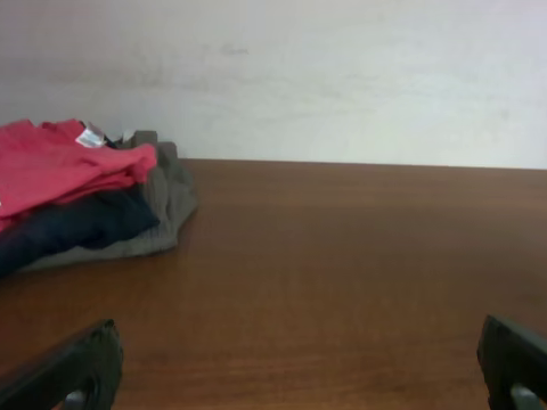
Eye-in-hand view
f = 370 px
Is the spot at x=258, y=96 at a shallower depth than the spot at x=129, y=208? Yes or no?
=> no
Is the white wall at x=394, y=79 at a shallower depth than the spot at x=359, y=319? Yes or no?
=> no
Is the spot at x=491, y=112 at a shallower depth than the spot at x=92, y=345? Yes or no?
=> no
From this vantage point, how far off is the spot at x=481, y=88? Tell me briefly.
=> Close to 57.4 centimeters.
